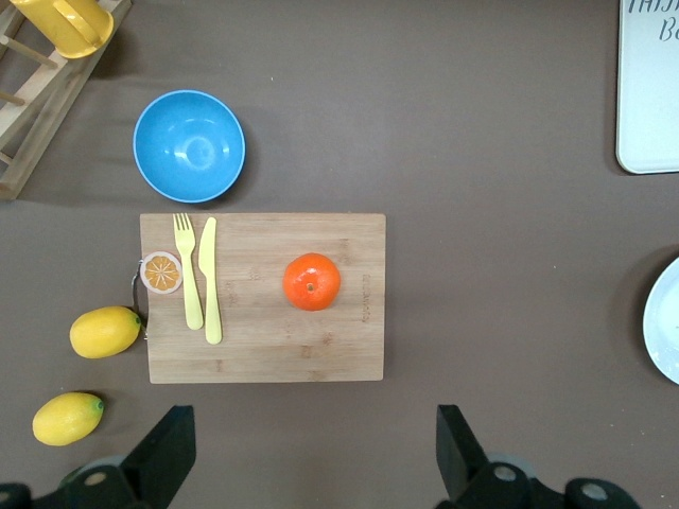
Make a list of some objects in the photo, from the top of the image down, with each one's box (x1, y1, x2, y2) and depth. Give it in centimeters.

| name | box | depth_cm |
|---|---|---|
| yellow mug | [11, 0, 115, 58] | 43.6 |
| wooden rack | [0, 0, 132, 200] | 48.0 |
| white tray | [616, 0, 679, 174] | 57.8 |
| blue bowl | [133, 90, 245, 203] | 53.7 |
| wooden cutting board | [140, 213, 386, 384] | 57.5 |
| yellow fork | [173, 213, 204, 330] | 54.6 |
| yellow knife | [198, 217, 222, 345] | 55.0 |
| orange slice | [140, 251, 182, 295] | 55.2 |
| orange tomato | [282, 252, 342, 311] | 51.1 |
| yellow lemon | [70, 306, 141, 358] | 52.6 |
| yellow lemon | [33, 392, 104, 446] | 53.2 |

